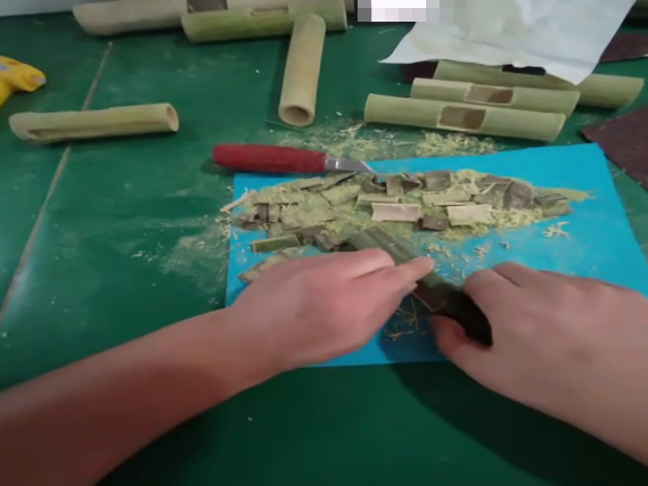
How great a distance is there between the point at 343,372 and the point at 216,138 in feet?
0.942

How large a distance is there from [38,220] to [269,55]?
0.299m

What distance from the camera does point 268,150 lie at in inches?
12.11

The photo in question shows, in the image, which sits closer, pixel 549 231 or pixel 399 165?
pixel 549 231

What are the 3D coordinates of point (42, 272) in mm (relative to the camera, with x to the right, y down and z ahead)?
(-222, 33, 309)

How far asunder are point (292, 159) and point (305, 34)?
0.175m

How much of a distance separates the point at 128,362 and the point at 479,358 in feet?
0.629

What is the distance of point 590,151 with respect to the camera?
290mm

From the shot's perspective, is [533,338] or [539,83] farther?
[539,83]

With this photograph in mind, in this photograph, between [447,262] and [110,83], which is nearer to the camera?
[447,262]

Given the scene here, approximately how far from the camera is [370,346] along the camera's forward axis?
0.780ft

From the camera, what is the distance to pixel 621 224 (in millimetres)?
259

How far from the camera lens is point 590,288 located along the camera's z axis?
0.543 feet

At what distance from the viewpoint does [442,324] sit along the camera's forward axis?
0.701 feet

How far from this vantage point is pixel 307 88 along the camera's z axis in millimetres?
339

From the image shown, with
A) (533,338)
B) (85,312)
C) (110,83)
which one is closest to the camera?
(533,338)

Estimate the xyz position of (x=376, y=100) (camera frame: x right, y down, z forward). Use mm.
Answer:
(45, -154, 316)

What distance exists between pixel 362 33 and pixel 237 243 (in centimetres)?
32.0

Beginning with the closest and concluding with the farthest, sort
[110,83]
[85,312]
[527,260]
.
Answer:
[527,260], [85,312], [110,83]

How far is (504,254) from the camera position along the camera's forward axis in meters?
0.260

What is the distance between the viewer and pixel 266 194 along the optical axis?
0.311 meters

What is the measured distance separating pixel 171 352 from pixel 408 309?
5.90 inches

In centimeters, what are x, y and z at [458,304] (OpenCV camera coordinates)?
(8.3, 5.0, 21.9)
